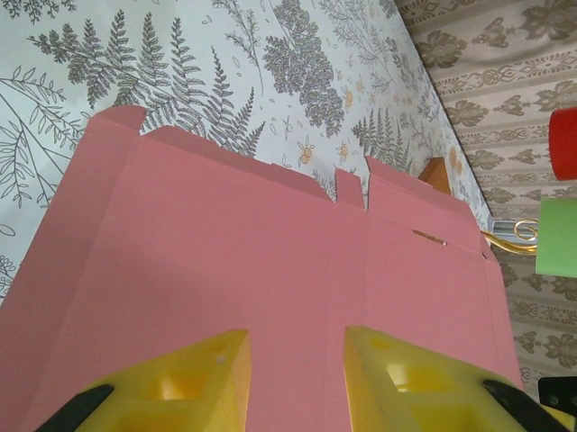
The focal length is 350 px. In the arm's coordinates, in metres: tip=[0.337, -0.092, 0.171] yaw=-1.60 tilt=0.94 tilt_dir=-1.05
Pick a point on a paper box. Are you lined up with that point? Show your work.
Paper box: pixel (175, 240)
Where the gripper would land if lowered vertically: (136, 293)
Offset right in the picture: about 0.022 m
Offset up in the picture: about 0.022 m
Picture right, in the arm's axes = (cos(yaw), sin(yaw)) = (cos(-1.60), sin(-1.60)) = (-0.029, -1.000)
Picture up, in the arm's axes = (-sin(yaw), cos(yaw)) = (1.000, -0.029)
Move = offset right * picture right + offset up * picture up = 0.022 * (-0.029, -1.000) + 0.022 * (1.000, -0.029) = (0.021, -0.023) m
Goal = tip + move = (0.337, -0.092) + (0.021, -0.023) = (0.358, -0.115) m
Length of the move = sqrt(0.021^2 + (-0.023)^2) = 0.031 m
Lined up (within 0.02 m)? 0.031 >= 0.02, so no
